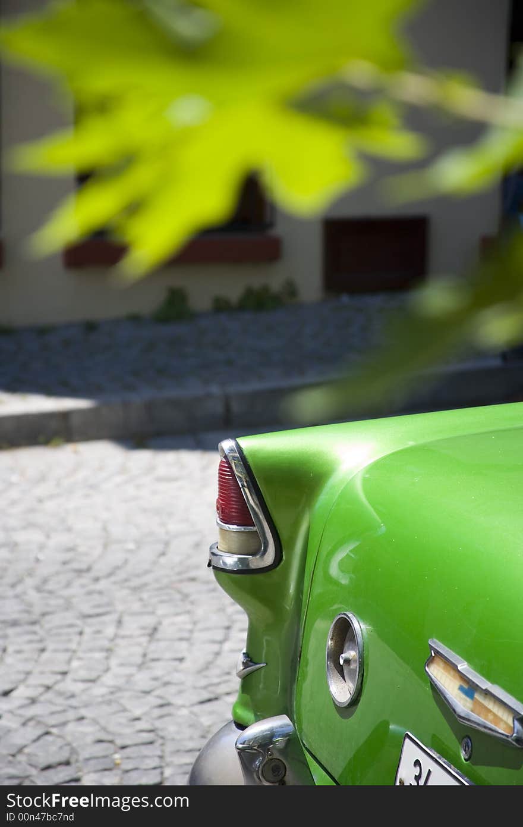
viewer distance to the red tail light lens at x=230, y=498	2.7 m
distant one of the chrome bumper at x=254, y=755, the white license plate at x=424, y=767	The chrome bumper
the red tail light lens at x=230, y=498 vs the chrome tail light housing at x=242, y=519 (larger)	The chrome tail light housing
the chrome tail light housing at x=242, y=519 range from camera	2.7 m
